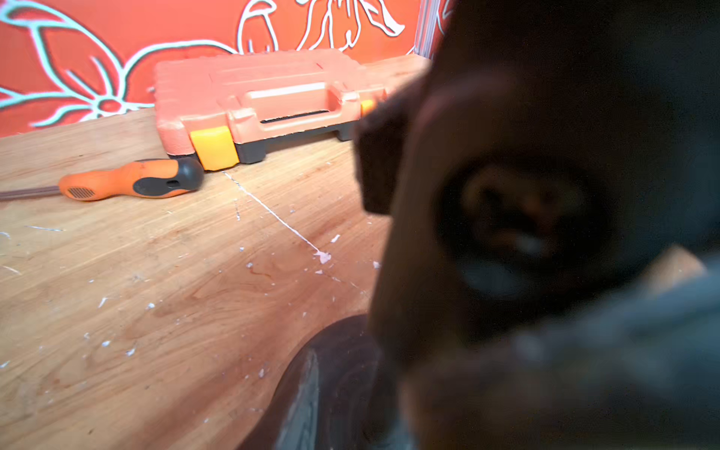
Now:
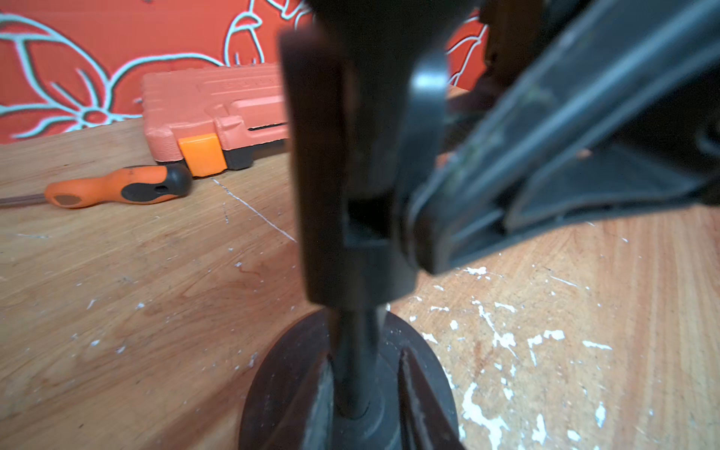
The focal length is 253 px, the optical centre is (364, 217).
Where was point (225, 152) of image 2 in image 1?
[237, 145]
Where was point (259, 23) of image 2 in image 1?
[273, 8]
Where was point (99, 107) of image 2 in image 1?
[113, 96]
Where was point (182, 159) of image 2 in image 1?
[194, 152]
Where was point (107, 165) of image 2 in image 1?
[120, 156]
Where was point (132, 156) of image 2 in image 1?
[145, 148]
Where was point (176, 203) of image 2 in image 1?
[187, 198]
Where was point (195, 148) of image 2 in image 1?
[207, 141]
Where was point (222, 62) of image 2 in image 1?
[235, 50]
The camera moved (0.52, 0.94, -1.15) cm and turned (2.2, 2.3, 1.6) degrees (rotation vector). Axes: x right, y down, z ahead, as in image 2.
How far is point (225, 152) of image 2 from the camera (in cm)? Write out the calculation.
Match in image 1: (237, 145)
Lens distortion: small
Corrected for the turn = (237, 145) rotated by (-2.2, -2.3, -1.6) degrees = (224, 158)
Disparity in y = 158 - 152 = 6 px, too small to triangulate
Depth by eye ≈ 27.1 cm
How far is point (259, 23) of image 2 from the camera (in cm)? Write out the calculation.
Match in image 1: (273, 8)
Lens distortion: small, but non-square pixels can throw off triangulation
Depth by eye ≈ 46.1 cm
